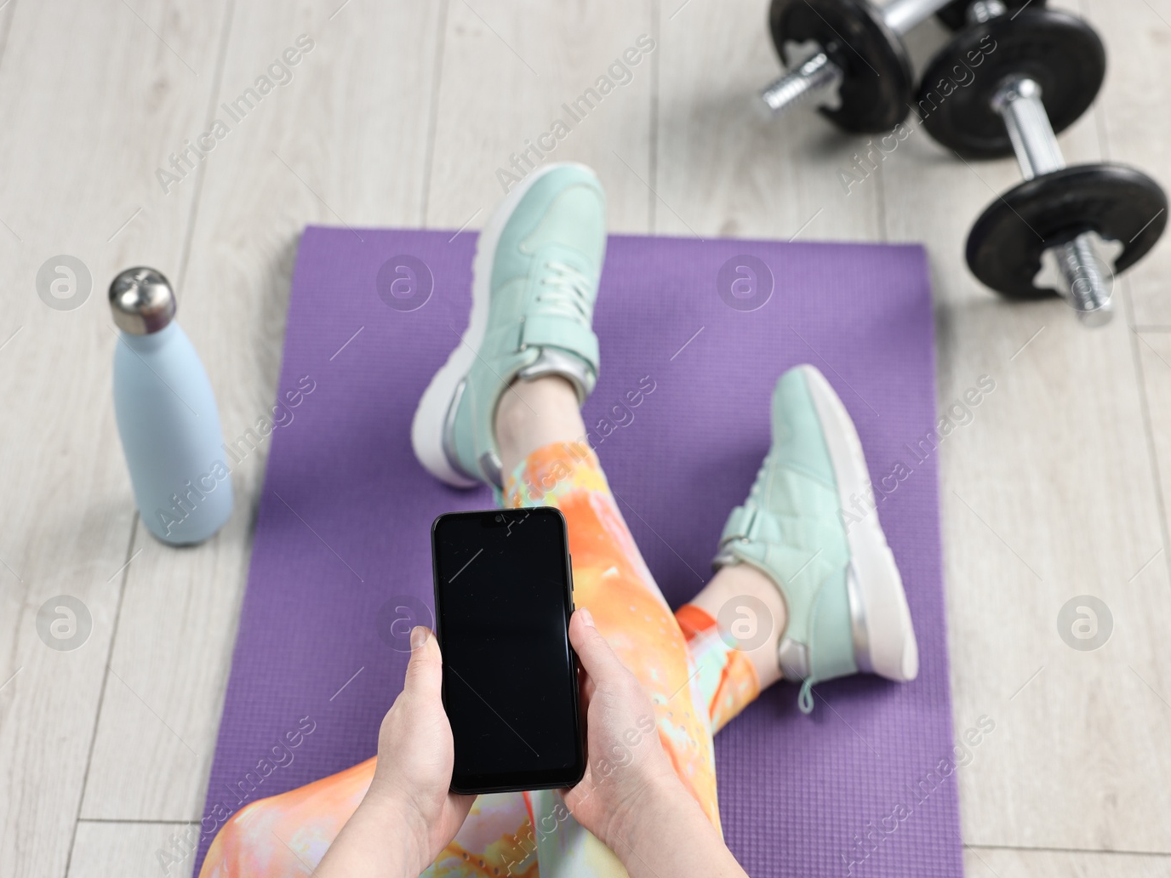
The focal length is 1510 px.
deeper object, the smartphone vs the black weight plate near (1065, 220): black weight plate
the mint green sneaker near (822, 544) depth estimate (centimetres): 112.0
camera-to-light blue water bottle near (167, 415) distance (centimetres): 103.5
